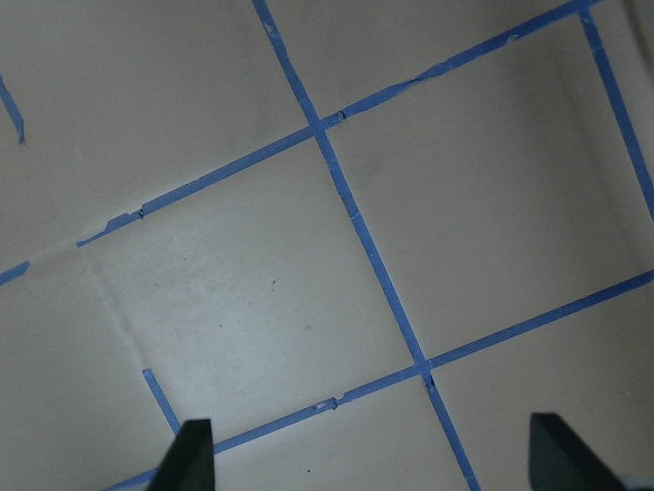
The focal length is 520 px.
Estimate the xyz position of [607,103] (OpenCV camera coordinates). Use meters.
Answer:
(0.235, -0.119, 0.432)

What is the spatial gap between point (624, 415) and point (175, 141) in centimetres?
48.3

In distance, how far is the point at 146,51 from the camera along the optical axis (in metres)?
0.451

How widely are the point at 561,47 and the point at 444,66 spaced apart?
9.7 cm

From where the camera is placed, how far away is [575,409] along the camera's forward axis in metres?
0.486

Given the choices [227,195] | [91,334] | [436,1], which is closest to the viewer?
[436,1]

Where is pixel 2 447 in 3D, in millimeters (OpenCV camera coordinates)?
(-335, 209, 538)

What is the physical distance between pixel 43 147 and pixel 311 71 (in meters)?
0.255

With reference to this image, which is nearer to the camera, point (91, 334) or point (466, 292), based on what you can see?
point (466, 292)

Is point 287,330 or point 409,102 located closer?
point 409,102

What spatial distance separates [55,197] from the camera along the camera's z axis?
0.482 meters

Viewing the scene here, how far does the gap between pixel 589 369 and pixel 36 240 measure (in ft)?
1.735

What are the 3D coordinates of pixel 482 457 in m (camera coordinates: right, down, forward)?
(0.149, 0.204, 0.502)

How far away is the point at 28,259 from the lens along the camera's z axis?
49.6 cm

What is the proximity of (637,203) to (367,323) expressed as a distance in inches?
10.12

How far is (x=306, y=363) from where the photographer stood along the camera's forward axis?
49.6 cm

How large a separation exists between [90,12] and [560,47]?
0.400 meters

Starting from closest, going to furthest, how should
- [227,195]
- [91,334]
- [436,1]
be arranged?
[436,1]
[227,195]
[91,334]

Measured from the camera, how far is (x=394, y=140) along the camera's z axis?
0.451m

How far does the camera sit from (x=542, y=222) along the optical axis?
0.455 m

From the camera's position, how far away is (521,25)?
1.397 ft

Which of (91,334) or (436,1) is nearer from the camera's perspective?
(436,1)

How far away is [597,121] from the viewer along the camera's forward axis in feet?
1.430
